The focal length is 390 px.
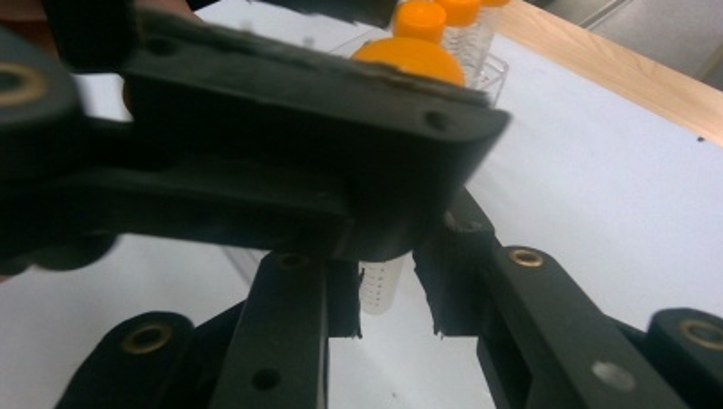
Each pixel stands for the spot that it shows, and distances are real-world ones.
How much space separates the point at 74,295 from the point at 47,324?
0.058 feet

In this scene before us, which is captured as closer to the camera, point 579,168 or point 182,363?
point 182,363

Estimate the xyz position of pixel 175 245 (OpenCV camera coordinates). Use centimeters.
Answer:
(-11.1, 2.5, 23.2)

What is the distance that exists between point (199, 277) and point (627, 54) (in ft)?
1.381

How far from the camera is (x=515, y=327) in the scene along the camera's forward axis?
73 mm

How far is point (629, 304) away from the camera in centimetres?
21.1

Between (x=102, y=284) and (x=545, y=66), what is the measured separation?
1.178 ft

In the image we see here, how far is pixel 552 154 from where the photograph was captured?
0.272 m

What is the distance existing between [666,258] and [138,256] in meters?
0.310

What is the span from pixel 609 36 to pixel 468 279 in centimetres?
190.1

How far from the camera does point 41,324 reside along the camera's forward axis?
0.669ft

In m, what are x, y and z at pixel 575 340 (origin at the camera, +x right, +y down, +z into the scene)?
(0.034, 0.022, 0.062)

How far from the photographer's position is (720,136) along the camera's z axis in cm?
31.0

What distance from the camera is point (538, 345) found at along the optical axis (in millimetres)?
64

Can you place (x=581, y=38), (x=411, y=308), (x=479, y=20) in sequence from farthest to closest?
(x=581, y=38), (x=411, y=308), (x=479, y=20)

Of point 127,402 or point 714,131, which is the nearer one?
point 127,402

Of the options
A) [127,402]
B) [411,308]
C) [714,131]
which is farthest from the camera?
[714,131]

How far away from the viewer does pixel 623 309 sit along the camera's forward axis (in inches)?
8.23

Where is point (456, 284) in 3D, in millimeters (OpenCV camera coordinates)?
(22, 19, 90)

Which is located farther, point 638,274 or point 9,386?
point 638,274

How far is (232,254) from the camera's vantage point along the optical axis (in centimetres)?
22.9

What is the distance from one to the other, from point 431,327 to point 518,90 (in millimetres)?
208

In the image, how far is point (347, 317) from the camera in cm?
9.5
